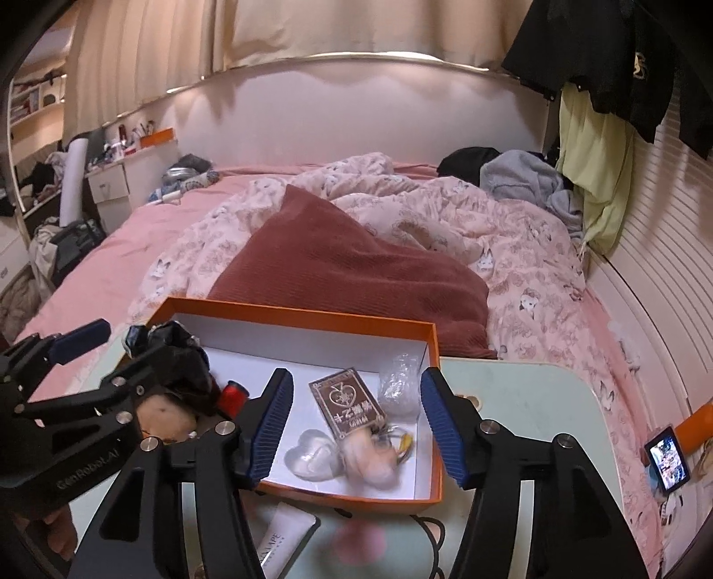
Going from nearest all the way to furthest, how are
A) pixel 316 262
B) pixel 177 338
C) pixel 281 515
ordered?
pixel 281 515 < pixel 177 338 < pixel 316 262

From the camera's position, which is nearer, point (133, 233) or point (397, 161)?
point (133, 233)

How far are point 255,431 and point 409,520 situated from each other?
143 mm

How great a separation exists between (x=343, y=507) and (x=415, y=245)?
42.6 cm

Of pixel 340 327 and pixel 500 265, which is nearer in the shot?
pixel 340 327

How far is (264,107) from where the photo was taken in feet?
3.145

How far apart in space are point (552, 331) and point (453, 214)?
399mm

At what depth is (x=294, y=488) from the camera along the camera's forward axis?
106 millimetres

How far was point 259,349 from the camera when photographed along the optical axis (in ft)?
0.770

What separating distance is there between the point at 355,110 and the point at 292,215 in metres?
0.916

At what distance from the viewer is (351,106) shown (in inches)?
36.73

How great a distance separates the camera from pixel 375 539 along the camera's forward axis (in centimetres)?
13.0

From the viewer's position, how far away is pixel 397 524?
138 millimetres

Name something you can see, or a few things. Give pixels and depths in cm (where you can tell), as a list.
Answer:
- small phone screen (666, 459)
- white tube (285, 535)
- clear heart (312, 454)
- card pack (348, 401): 19.3 cm
- crumpled clear wrapper (399, 388)
- box (312, 318): 20.4 cm

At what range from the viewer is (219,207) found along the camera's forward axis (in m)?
0.716

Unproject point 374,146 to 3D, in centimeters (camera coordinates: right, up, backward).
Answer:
(7.8, 67.4, -104.2)

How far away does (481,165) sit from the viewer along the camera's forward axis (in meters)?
0.862

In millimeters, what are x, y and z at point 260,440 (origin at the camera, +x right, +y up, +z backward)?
(-29, -41, -71)
